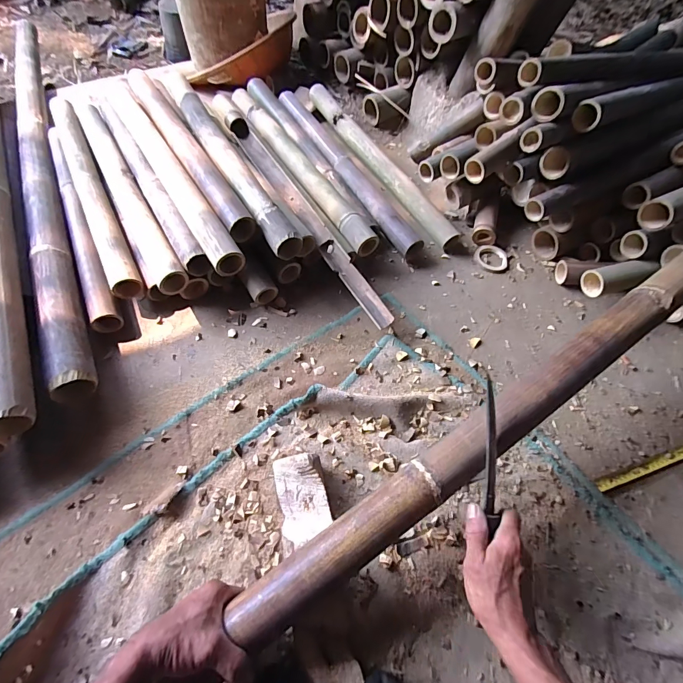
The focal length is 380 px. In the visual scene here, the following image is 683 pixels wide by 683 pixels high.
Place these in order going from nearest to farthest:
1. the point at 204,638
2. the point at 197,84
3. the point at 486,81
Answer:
1. the point at 204,638
2. the point at 486,81
3. the point at 197,84

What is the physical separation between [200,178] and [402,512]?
69.4 cm

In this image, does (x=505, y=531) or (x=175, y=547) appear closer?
(x=505, y=531)

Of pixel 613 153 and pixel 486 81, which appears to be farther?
pixel 486 81

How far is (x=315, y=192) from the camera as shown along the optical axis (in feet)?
2.77

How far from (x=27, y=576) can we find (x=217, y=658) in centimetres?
32.0

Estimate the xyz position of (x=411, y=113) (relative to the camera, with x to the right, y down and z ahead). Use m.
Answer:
(0.201, -0.657, 1.083)

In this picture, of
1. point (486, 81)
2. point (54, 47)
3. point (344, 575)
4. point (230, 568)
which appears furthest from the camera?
point (54, 47)

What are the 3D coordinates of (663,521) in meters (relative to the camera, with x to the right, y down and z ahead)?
(0.504, 0.282, 0.587)

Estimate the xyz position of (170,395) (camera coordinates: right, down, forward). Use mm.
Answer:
(-297, 94, 653)

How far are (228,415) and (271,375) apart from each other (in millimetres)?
103

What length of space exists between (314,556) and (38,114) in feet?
4.20

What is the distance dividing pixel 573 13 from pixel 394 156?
191.6 centimetres

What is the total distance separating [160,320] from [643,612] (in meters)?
0.90

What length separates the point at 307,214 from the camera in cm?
81.4

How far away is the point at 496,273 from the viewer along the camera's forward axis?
84.1 centimetres

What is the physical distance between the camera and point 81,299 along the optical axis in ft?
2.28

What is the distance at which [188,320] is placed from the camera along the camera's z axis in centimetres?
73.6

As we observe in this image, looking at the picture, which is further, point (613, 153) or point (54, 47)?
point (54, 47)

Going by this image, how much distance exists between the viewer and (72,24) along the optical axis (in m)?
1.74

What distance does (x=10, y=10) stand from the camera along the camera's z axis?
1.73 meters

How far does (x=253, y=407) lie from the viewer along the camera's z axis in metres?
0.65

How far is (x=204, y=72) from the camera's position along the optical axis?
1154 millimetres
